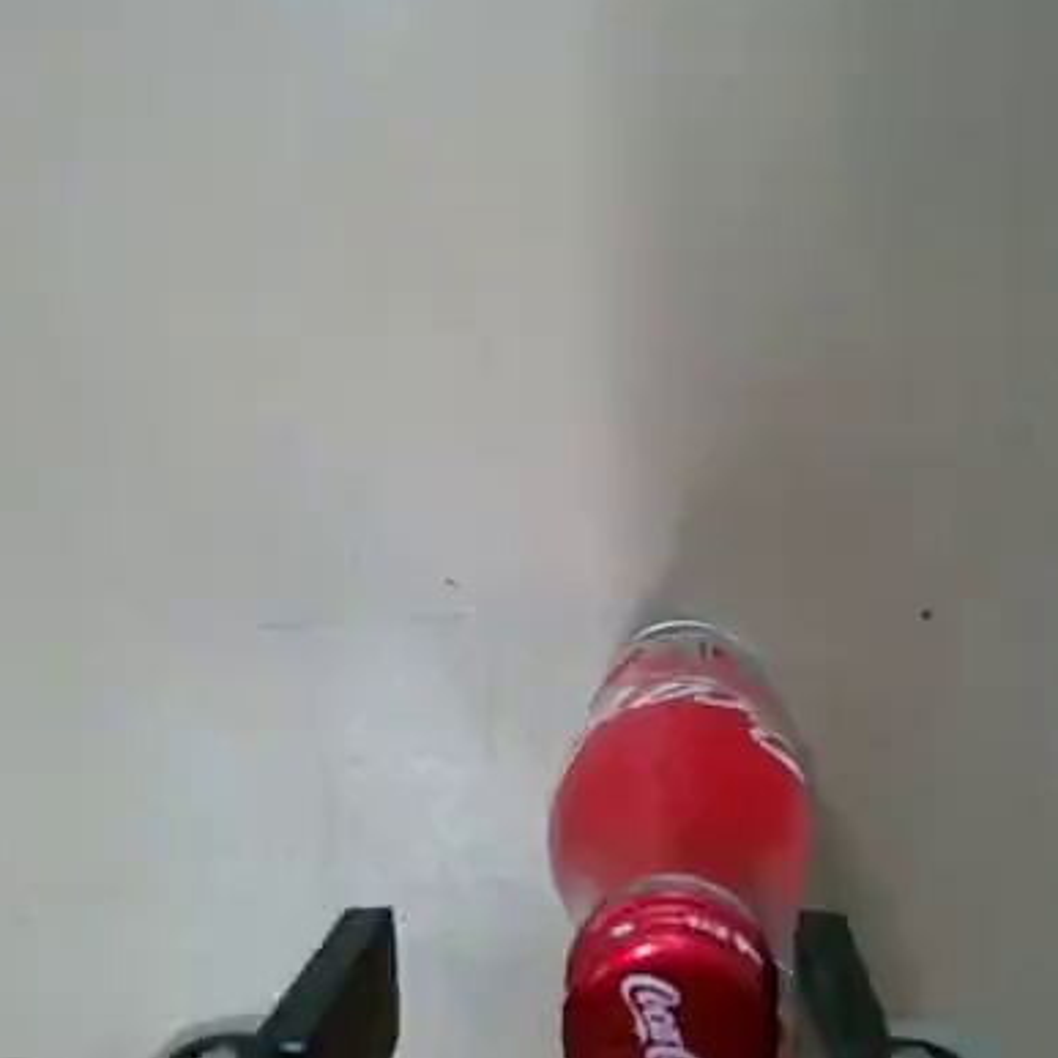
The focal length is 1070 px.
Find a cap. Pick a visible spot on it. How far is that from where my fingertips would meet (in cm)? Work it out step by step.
Where the fingertips would meet: pixel (599, 958), depth: about 15.6 cm
Cap: pixel (671, 974), depth: about 12.9 cm
Ahead = object depth - fingertip depth = 12.9 - 15.6 = -2.7 cm
Right of the fingertips: about 1.0 cm
Down from the fingertips: about -0.7 cm
Distance = sqrt(ahead^2 + right^2 + down^2) = sqrt((-2.7)^2 + 1.0^2 + (-0.7)^2) = 3.0 cm
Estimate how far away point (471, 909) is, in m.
0.327
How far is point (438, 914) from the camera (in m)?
0.328
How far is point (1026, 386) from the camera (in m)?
0.298
